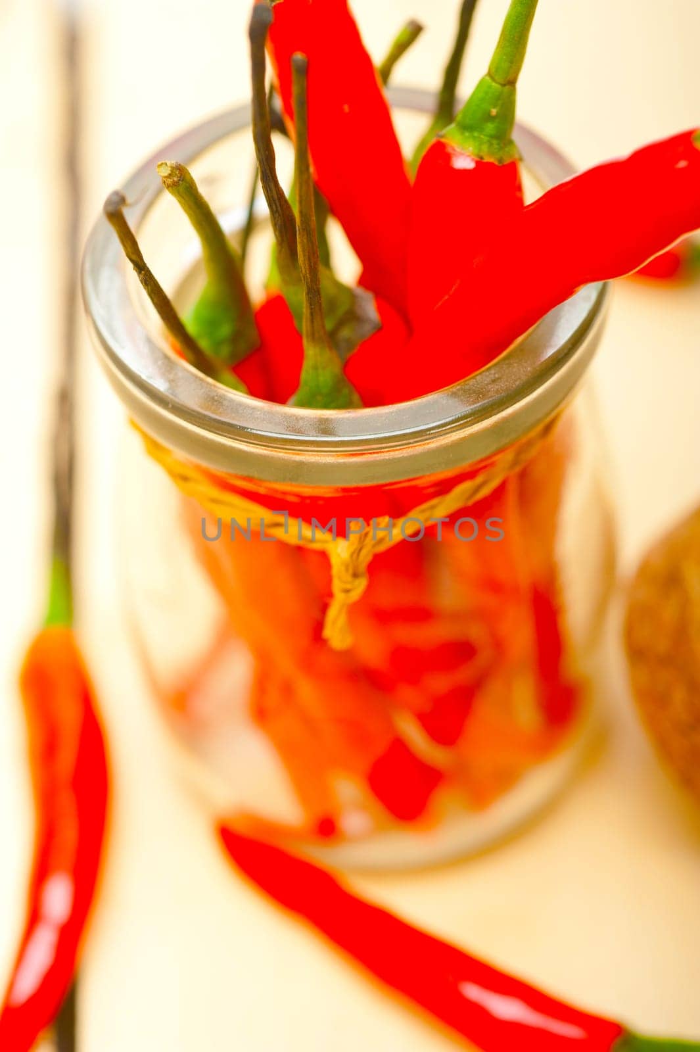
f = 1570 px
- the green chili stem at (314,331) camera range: 0.20 meters
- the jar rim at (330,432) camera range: 0.20 meters
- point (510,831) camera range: 0.27 meters
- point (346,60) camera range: 0.20 meters
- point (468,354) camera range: 0.21 meters
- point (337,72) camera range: 0.20 meters
